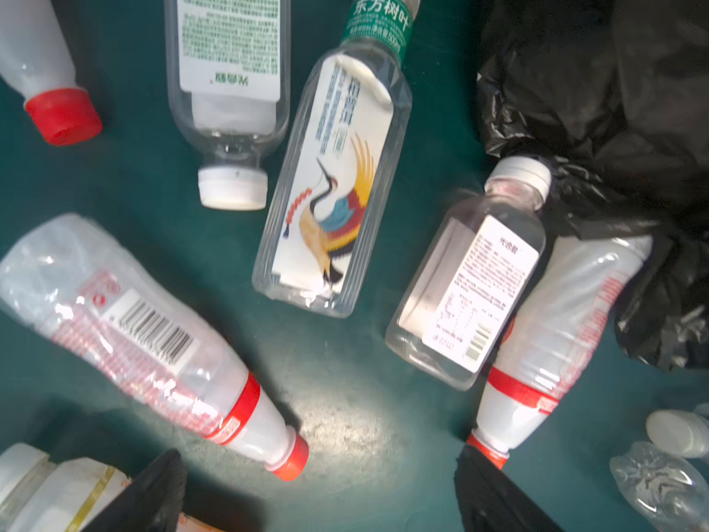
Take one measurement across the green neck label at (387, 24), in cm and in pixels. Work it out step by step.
Actual span ≈ 3.9 cm
Edges: (351, 11), (410, 33)
Apparent span = sqrt((410 - 351)^2 + (33 - 11)^2) = 63 px
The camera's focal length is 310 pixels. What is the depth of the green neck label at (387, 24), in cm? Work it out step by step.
Distance from the camera = focal length * actual span / apparent span = 310 * 3.9 / 63 = 19.2 cm
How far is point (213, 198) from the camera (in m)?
0.18
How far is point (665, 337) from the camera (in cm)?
22.4
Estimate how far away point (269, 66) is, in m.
0.17
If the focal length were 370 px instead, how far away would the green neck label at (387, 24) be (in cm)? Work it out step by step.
Distance from the camera = focal length * actual span / apparent span = 370 * 3.9 / 63 = 22.9 cm
